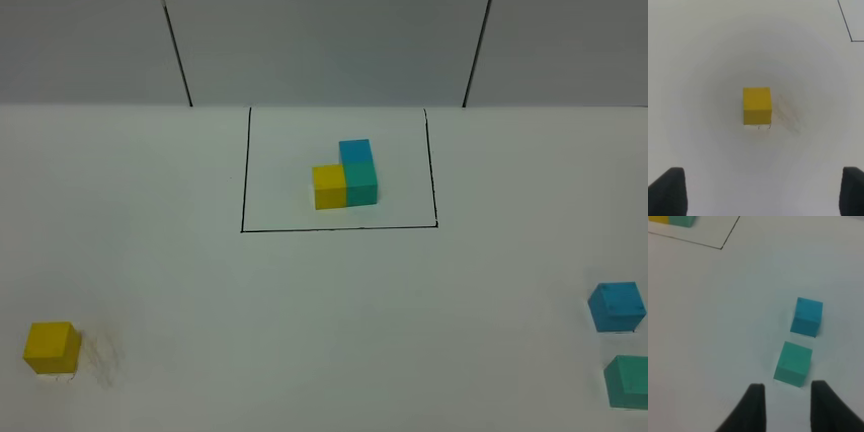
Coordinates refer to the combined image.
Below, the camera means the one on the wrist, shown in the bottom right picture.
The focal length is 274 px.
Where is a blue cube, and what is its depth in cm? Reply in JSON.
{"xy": [807, 315], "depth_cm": 40.7}
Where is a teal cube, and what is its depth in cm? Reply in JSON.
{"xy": [793, 363], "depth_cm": 35.8}
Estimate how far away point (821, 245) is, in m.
0.586
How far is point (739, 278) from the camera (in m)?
0.491
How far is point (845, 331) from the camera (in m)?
0.448
